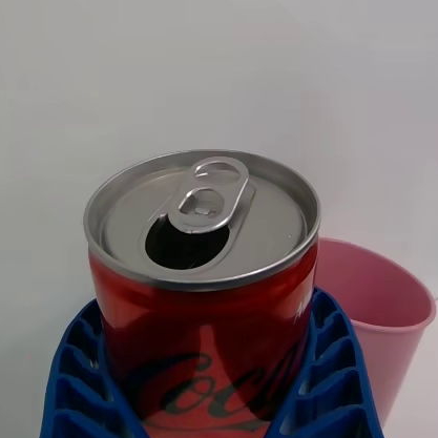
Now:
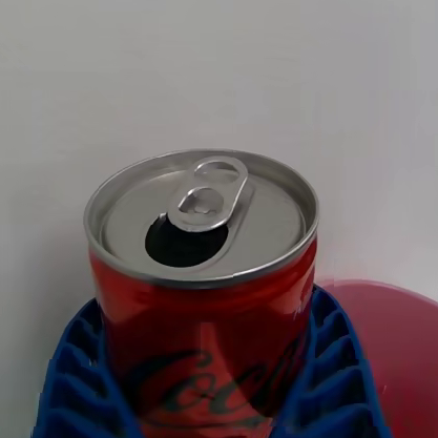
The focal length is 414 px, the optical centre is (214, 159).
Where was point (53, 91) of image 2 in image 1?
[174, 80]
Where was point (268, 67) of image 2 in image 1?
[267, 84]
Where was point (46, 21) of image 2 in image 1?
[176, 51]
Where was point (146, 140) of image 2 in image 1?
[207, 110]
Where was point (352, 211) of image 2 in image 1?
[321, 187]
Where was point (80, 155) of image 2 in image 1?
[179, 111]
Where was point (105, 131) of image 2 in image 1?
[190, 102]
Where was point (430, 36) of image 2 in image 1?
[368, 80]
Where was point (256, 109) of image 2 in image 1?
[260, 105]
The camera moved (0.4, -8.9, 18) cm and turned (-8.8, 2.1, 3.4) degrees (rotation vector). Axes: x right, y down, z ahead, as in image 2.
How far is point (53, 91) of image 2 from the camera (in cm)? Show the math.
Match in image 1: (174, 80)
Lens distortion: small
Corrected for the turn = (174, 80) rotated by (8.8, -2.1, -3.4) degrees = (150, 14)
Shift in x = 150 − 53 = 97 px
Pixels from centre = 150 − 214 = -64 px
Depth = (focal length × move right − pixels from centre × move ahead) ÷ shift = (414 × 0.4 − (-64) × 18) ÷ 97 = (165.6 − (-1152)) ÷ 97 = 1317.6 ÷ 97 = 13.6 cm
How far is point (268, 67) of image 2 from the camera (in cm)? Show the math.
Match in image 1: (267, 84)
Lens distortion: small
Corrected for the turn = (267, 84) rotated by (8.8, -2.1, -3.4) degrees = (247, 14)
Shift in y = 14 − 67 = -53 px
Pixels from centre = 14 − 159 = -145 px
Depth = (focal length × move down − pixels from centre × move ahead) ÷ shift = (414 × (-8.9) − (-145) × 18) ÷ (-53) = (-3684.6 − (-2610)) ÷ (-53) = -1074.6 ÷ (-53) = 20.3 cm
